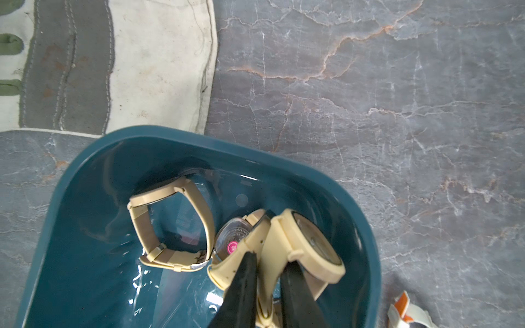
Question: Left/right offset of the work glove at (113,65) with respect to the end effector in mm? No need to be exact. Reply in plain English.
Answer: My estimate is 130 millimeters to the left.

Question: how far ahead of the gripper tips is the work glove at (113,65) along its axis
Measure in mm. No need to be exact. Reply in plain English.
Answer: 112 millimeters or so.

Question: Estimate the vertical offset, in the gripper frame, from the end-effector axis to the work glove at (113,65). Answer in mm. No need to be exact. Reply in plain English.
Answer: Shift 84 millimeters up.

